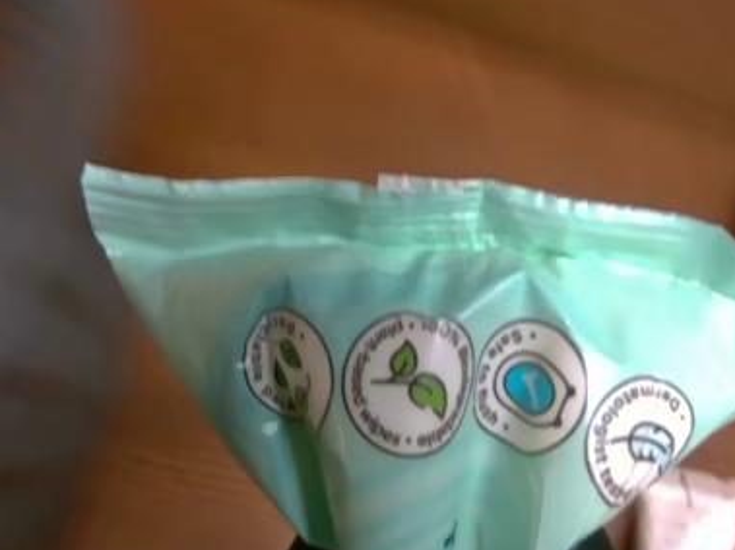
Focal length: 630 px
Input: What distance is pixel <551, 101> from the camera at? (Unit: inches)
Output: 21.0 in.
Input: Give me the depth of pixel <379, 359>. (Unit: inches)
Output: I'd say 2.7 in.
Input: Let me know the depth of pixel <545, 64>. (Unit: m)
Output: Roughly 0.544 m from the viewpoint.
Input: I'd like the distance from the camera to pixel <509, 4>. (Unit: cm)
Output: Looks like 55.8 cm.
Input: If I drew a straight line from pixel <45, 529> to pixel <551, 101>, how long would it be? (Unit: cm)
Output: Looks like 48.8 cm.
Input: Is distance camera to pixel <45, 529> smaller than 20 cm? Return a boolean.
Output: False
